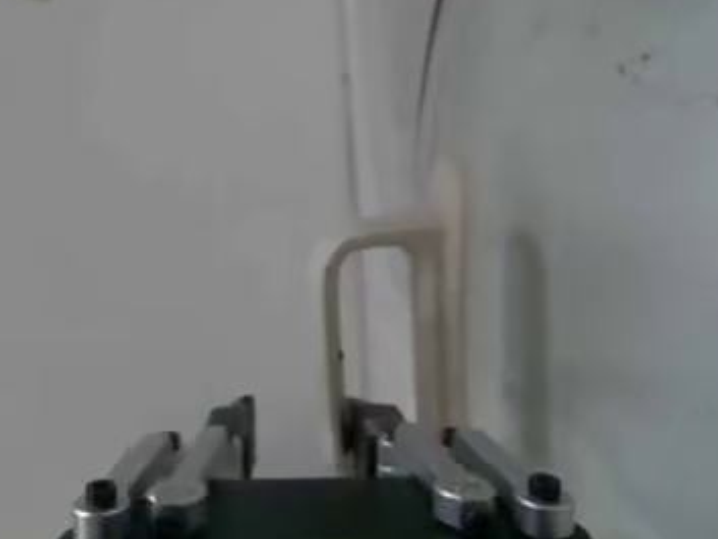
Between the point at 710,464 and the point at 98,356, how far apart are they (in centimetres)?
57.5

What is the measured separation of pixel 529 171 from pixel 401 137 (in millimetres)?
191

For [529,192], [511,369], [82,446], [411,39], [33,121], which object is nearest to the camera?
[529,192]

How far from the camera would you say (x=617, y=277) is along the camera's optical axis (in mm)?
187

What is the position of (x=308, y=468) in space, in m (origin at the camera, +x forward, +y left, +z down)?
(0.679, 0.053, 0.201)

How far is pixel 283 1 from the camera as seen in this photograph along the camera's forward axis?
591mm

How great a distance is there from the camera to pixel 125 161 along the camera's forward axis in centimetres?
59.6

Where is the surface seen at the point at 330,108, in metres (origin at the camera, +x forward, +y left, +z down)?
(0.615, 0.028, -0.147)

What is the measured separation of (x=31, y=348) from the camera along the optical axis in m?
0.616

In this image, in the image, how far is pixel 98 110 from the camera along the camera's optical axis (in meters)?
0.584

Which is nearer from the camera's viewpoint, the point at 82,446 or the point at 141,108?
the point at 141,108

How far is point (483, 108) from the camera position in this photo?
0.269 m

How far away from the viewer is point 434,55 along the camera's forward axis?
1.069 feet

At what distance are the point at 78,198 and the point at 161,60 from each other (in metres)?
0.149

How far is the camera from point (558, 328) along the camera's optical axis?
22.6 centimetres

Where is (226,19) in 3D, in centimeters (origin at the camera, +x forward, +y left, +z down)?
(58.7, 11.8, -22.3)

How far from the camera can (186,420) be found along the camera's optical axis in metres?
0.652

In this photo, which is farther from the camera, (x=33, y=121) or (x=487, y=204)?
(x=33, y=121)

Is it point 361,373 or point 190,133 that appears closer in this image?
point 190,133

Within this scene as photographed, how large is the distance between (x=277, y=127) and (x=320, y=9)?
11.0 cm

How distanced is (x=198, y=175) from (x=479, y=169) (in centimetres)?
38.5

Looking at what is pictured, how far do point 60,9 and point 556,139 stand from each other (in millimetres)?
515

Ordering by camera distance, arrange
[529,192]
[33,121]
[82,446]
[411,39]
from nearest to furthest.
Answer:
[529,192], [411,39], [33,121], [82,446]
